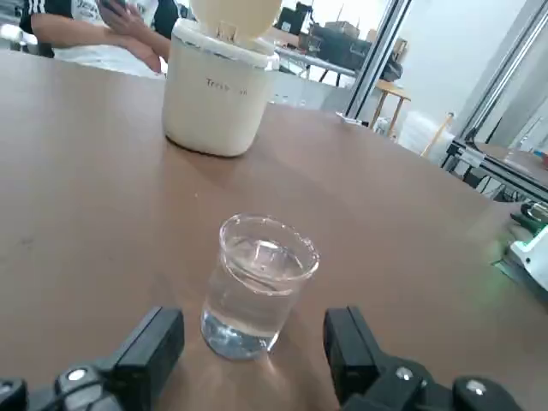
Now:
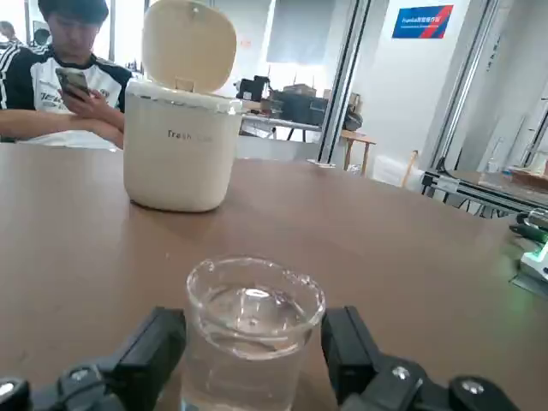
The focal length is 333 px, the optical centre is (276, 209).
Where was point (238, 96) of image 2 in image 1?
[276, 26]
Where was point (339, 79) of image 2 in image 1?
[383, 32]
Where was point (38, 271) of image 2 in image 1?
[92, 195]
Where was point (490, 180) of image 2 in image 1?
[517, 160]
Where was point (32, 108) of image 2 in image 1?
[70, 15]
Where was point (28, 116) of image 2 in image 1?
[65, 25]
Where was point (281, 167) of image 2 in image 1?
[307, 118]
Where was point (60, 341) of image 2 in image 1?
[113, 254]
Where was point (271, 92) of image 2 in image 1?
[312, 25]
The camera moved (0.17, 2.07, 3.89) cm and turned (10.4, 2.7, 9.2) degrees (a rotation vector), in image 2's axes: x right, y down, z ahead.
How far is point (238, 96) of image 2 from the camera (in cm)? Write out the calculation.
In image 1: (276, 26)
Lens distortion: small
Without the rotation = (276, 26) rotated by (-10.4, -2.7, -9.2) degrees = (238, 101)
Disparity in y = 101 - 96 = 5 px, too small to triangulate
Depth by eye: about 251.7 cm
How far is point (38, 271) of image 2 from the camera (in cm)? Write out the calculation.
In image 1: (92, 195)
Lens distortion: small
Without the rotation = (92, 195) rotated by (-10.4, -2.7, -9.2) degrees = (73, 288)
Disparity in x = 73 - 38 = 35 px
Pixels from centre = 73 - 276 = -203 px
Depth = (focal length * move right - pixels from centre * move ahead) / disparity = (333 * 0.17 - (-203) * 3.89) / 35 = (56.61 - (-789.67)) / 35 = 846.28 / 35 = 24.2 cm
